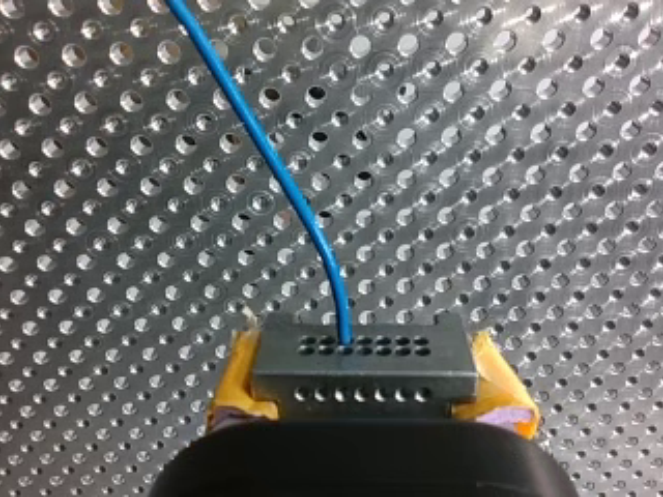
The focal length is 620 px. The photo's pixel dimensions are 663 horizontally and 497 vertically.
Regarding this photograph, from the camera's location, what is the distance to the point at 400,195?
0.298m

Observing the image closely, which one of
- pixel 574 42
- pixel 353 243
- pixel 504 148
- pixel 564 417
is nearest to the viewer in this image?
pixel 574 42

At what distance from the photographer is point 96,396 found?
365mm

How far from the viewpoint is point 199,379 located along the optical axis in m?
0.360

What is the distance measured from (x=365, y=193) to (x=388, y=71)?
0.189ft

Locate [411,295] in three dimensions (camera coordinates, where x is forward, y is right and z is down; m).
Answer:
(0.325, 0.042, 0.025)

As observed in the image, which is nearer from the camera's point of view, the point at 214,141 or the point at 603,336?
the point at 214,141

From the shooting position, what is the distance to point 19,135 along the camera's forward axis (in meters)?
0.288

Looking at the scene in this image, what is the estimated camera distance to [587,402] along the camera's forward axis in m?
0.360

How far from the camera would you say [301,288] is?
1.067 ft

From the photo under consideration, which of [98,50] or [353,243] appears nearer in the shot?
[98,50]

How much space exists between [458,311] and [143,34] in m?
0.202

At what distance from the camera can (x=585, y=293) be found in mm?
323

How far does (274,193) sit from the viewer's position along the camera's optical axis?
0.978ft

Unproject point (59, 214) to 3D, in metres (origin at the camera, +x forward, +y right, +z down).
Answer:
(0.308, -0.131, -0.016)

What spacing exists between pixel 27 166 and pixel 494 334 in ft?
0.812

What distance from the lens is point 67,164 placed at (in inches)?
11.58

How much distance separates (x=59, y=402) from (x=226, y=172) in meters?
0.182

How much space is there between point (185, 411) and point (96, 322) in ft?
0.249

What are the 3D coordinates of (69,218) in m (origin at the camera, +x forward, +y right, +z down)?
(0.308, -0.126, -0.014)

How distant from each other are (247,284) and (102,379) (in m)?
0.108

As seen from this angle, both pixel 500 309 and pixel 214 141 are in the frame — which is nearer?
pixel 214 141

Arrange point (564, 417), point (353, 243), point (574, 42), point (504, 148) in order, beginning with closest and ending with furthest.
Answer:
point (574, 42) < point (504, 148) < point (353, 243) < point (564, 417)
